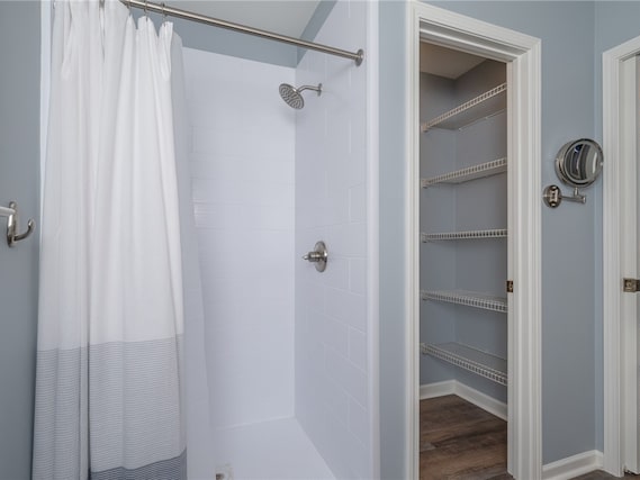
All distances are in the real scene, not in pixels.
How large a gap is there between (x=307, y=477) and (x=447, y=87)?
270cm

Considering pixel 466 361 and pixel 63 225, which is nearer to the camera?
pixel 63 225

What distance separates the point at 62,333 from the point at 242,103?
157 centimetres

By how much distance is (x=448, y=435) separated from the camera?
83.4 inches

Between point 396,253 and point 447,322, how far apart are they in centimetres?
153

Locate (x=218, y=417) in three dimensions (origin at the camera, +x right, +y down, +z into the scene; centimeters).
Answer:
(-57, 100, 210)

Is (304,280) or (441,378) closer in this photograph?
(304,280)

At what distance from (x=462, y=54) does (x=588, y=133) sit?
107 centimetres

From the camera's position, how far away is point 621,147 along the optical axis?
1.65 m

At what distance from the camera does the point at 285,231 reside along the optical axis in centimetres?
226

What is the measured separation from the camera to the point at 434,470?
1.80 metres

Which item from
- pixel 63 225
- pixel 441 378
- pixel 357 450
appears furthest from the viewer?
pixel 441 378

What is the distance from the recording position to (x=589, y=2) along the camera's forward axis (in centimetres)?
172

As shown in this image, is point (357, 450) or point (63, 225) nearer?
point (63, 225)

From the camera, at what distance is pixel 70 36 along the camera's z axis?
1.08 metres

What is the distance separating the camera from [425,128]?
2617 mm

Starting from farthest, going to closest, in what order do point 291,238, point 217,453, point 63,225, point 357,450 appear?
1. point 291,238
2. point 217,453
3. point 357,450
4. point 63,225

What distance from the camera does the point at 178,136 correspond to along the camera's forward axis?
125 centimetres

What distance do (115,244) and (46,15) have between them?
70 cm

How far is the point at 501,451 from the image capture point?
192 centimetres

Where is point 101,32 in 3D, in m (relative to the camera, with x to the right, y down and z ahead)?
(-0.65, -0.62, 1.12)

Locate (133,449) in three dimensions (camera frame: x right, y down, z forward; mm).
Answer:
(-528, 593, 1072)

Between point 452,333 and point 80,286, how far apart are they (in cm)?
237
